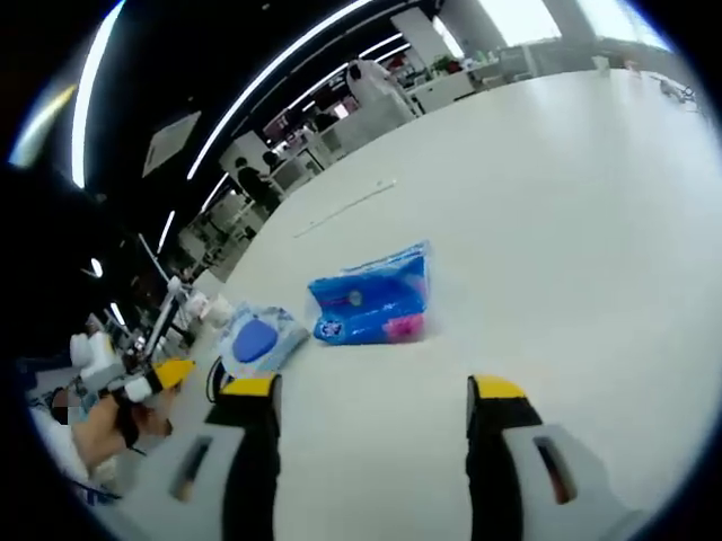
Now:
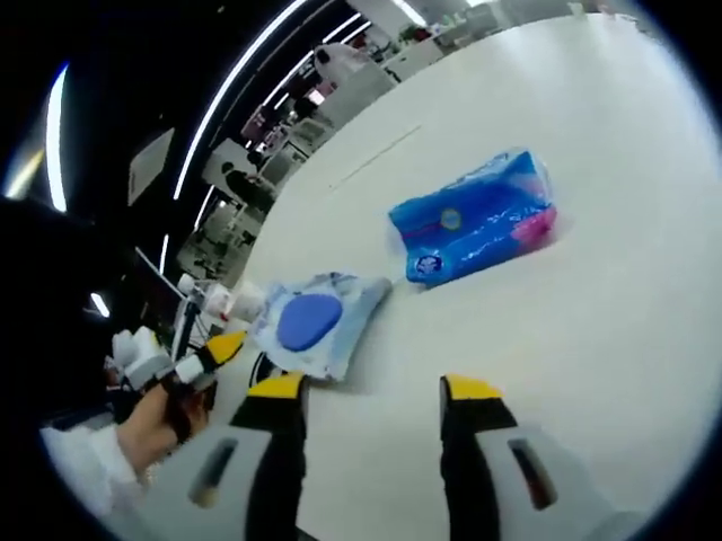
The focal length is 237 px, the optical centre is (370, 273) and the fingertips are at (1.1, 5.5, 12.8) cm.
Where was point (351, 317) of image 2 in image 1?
[278, 350]
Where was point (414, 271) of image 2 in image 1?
[320, 331]
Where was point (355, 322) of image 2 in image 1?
[278, 355]
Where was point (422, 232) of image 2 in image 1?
[333, 303]
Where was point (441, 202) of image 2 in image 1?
[350, 284]
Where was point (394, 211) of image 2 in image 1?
[313, 284]
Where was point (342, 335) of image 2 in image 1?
[268, 361]
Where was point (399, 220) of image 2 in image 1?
[317, 291]
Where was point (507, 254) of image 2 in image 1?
[382, 339]
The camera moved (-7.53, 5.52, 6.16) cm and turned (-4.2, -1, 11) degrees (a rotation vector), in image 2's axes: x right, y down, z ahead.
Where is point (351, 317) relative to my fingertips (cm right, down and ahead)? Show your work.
Same point in image 1: (278, 350)
Lens distortion: too large to triangulate
Depth ≈ 20.7 cm
Right of the camera = (x − centre x) × depth ÷ focal length = (351 − 370) × 20.7 ÷ 237 = -1.7 cm
Down from the camera = (y − centre y) × depth ÷ focal length = (317 − 273) × 20.7 ÷ 237 = 3.8 cm
From the fingertips = (right, down, depth) − fingertips = (-1.7, 3.8, 20.7) − (1.1, 5.5, 12.8) = (-2.8, -1.7, 7.9) cm
Between the fingers? no
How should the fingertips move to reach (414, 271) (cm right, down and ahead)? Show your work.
Same point in image 1: (320, 331)
Lens distortion: small
Corrected for the turn = (320, 331) rotated by (4.2, 1, -11) degrees = (335, 321)
Parallax in x = 335 − 414 = -79 px
Pixels from centre = 335 − 370 = -35 px
Depth = (focal length × move right − pixels from centre × move ahead) ÷ parallax = (237 × (-7.53) − (-35) × 6.16) ÷ (-79) = (-1784.61 − (-215.6)) ÷ (-79) = -1569.01 ÷ (-79) = 19.9 cm
Right of the camera = (x − centre x) × depth ÷ focal length = (414 − 370) × 19.9 ÷ 237 = 3.7 cm
Down from the camera = (y − centre y) × depth ÷ focal length = (271 − 273) × 19.9 ÷ 237 = -0.2 cm
From the fingertips = (right, down, depth) − fingertips = (3.7, -0.2, 19.9) − (1.1, 5.5, 12.8) = (2.6, -5.7, 7.1) cm
Between the fingers? no
